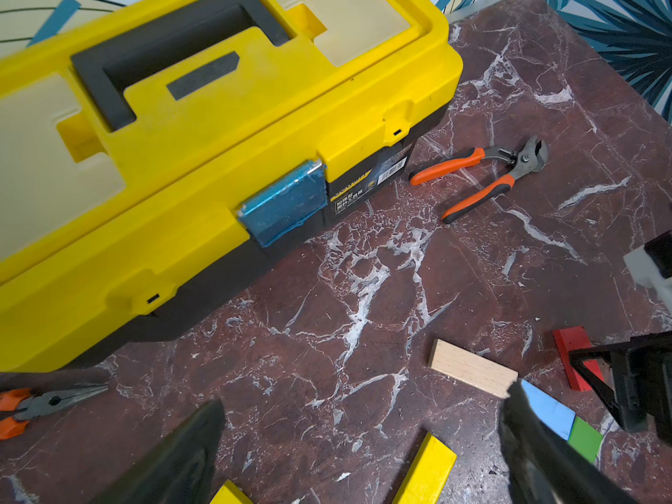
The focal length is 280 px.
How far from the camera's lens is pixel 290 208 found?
0.21 meters

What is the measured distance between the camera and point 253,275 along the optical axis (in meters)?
0.30

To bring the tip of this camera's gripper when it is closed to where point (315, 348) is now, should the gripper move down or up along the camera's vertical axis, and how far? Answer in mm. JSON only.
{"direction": "down", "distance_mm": 48}

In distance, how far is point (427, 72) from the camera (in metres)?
0.21

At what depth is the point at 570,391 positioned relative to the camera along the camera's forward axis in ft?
0.95

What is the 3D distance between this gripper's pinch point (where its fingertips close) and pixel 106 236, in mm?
150

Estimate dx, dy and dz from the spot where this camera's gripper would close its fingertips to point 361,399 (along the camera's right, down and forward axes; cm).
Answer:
(1.9, 9.4, 19.9)

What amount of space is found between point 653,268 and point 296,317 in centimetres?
32.7

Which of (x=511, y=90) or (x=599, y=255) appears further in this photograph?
(x=511, y=90)

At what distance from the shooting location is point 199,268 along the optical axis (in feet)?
0.65

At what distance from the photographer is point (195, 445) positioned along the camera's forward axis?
8.2 centimetres

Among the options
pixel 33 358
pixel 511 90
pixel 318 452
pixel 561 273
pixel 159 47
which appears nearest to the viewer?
pixel 33 358

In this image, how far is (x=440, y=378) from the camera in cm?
29.8

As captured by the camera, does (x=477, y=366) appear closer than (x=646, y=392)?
No

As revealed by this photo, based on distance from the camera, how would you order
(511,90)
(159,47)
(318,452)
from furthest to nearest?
(511,90)
(318,452)
(159,47)

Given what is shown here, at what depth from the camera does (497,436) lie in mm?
280

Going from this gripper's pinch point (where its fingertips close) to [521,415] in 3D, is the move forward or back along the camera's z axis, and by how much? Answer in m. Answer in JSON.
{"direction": "back", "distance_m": 0.017}

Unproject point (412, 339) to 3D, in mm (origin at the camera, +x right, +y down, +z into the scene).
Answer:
(86, 91, 309)

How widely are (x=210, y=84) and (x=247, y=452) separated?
29.9 centimetres

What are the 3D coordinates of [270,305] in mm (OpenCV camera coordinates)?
(-71, 56, 324)

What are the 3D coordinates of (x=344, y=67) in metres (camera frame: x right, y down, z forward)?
(0.007, -0.116, 0.188)

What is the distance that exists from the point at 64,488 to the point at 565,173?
2.129 feet

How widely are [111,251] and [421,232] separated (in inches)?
11.52

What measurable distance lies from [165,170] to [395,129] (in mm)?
161

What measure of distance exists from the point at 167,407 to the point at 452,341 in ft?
0.99

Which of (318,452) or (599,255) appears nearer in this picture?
(318,452)

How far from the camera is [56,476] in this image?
0.933ft
